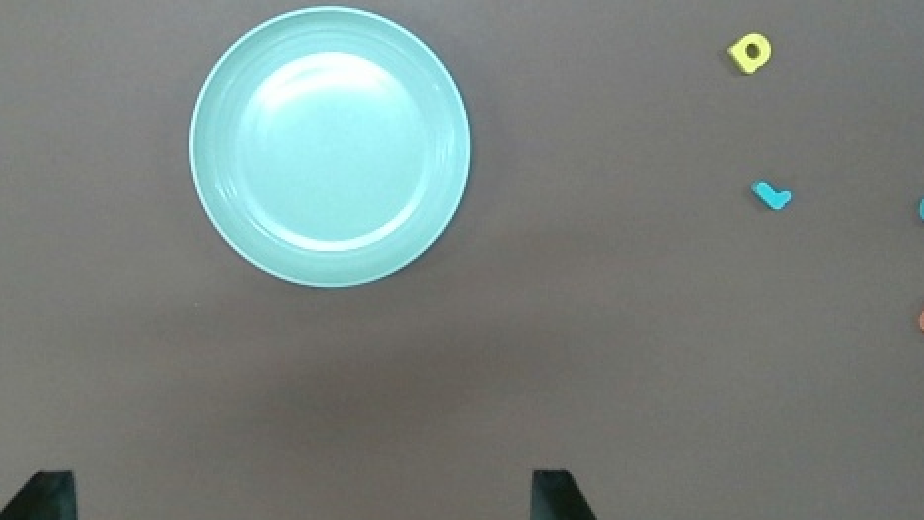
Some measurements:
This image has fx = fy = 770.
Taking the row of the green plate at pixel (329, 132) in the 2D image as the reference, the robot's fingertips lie below it.
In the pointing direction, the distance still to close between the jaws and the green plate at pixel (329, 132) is 16 inches.
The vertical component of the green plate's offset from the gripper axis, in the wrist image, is 3 inches up.
